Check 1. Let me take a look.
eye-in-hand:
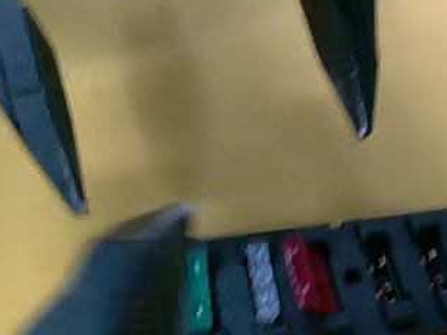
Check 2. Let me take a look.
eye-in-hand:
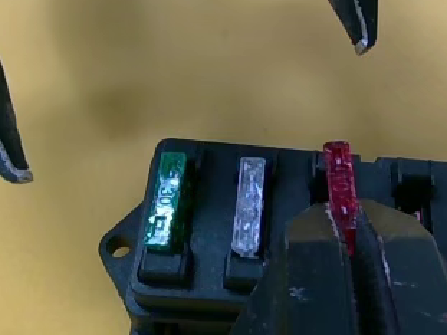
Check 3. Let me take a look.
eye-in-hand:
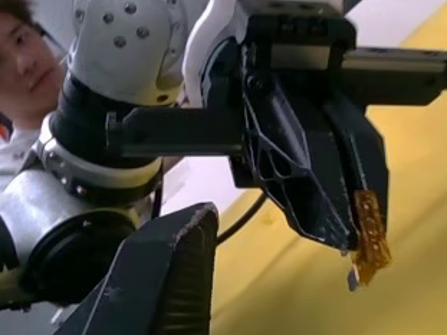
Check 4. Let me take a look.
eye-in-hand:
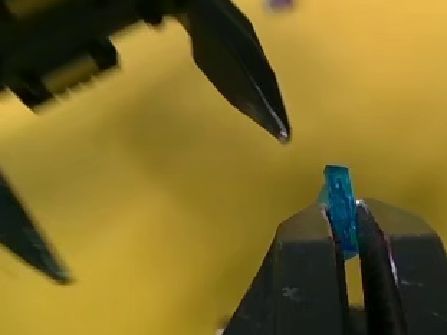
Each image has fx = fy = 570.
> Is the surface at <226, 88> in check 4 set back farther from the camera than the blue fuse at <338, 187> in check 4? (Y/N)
Y
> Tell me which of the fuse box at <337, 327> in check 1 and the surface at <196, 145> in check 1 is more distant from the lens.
the surface at <196, 145> in check 1
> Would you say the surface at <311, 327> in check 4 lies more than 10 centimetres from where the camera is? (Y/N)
N
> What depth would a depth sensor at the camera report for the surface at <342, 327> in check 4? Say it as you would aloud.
six centimetres
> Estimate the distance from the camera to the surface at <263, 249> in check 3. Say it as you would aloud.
forty-two centimetres
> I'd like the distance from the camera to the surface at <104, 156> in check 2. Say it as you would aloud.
fifteen centimetres
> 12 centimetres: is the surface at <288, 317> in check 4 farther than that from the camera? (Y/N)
N
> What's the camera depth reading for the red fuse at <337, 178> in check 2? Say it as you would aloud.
eleven centimetres
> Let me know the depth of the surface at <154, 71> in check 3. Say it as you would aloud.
twenty-eight centimetres
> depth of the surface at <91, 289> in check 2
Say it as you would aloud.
thirteen centimetres
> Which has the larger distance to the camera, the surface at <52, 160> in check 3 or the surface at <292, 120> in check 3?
the surface at <52, 160> in check 3
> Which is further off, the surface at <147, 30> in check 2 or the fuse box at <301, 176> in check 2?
the surface at <147, 30> in check 2
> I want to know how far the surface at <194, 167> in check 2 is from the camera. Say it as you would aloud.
twelve centimetres
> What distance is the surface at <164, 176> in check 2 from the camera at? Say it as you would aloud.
twelve centimetres
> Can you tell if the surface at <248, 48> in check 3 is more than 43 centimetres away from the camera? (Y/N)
N
